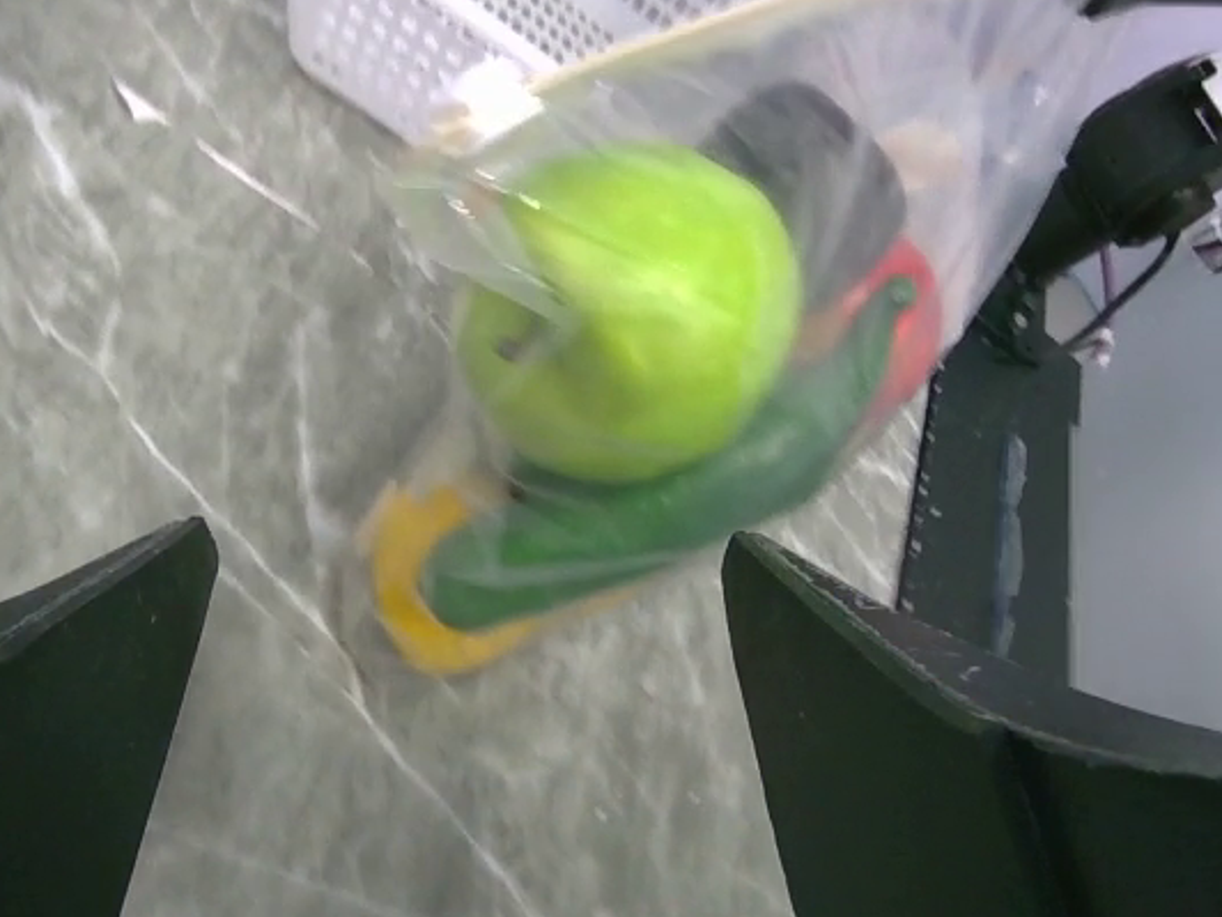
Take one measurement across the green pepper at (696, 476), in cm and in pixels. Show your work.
Physical size ≈ 13.9 cm
Edges: (443, 622), (887, 367)
Apparent size = √((887 - 443)² + (622 - 367)²) = 512 px
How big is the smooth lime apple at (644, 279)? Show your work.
Physical size ≈ 7.8 cm
Edges: (563, 474), (697, 154)
Apparent size = √((697 - 563)² + (474 - 154)²) = 347 px
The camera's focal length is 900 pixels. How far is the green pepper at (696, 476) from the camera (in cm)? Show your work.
Distance = focal length · physical size / apparent size = 900 · 13.9 / 512 = 24.4 cm
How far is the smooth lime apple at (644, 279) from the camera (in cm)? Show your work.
Distance = focal length · physical size / apparent size = 900 · 7.8 / 347 = 20.2 cm
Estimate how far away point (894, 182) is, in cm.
23.3
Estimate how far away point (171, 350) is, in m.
0.328
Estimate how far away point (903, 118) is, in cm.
22.5
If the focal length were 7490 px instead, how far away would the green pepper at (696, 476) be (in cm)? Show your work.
Distance = focal length · physical size / apparent size = 7490 · 13.9 / 512 = 203.3 cm
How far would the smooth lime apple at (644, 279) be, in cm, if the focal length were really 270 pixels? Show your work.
Distance = focal length · physical size / apparent size = 270 · 7.8 / 347 = 6.1 cm
